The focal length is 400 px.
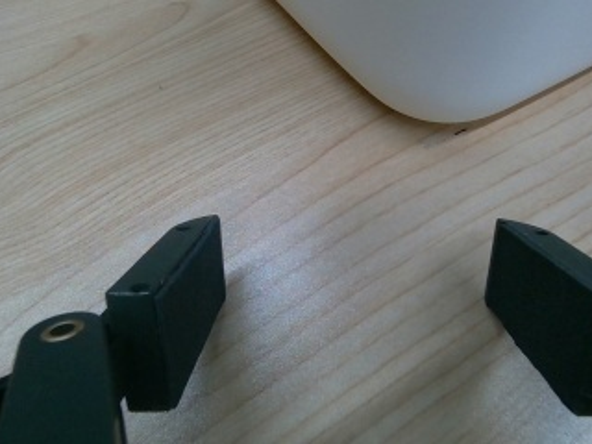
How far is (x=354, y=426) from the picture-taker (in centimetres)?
9.0

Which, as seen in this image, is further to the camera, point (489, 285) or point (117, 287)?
point (489, 285)

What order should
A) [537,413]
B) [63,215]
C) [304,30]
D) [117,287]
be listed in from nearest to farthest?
[117,287] → [537,413] → [63,215] → [304,30]

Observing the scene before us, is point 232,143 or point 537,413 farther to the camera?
point 232,143

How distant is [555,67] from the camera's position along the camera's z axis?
11.9cm

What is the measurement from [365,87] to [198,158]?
58 millimetres

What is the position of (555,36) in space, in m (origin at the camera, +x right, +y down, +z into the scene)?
(0.072, -0.052, 0.107)

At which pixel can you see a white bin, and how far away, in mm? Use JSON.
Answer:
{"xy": [481, 50], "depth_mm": 100}

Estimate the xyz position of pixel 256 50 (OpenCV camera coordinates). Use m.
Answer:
(-0.015, -0.064, 0.152)

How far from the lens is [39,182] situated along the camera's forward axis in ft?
0.411

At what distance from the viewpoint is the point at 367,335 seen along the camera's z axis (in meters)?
0.100

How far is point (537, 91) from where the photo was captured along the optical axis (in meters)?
0.126

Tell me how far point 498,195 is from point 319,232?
2.22 inches

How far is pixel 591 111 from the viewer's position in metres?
0.134

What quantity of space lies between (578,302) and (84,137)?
140 mm

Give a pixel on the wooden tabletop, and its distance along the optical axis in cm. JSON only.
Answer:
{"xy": [110, 119], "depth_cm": 13.7}

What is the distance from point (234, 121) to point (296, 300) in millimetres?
65

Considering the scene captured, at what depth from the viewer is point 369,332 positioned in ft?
0.330

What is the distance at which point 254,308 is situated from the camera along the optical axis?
0.343ft
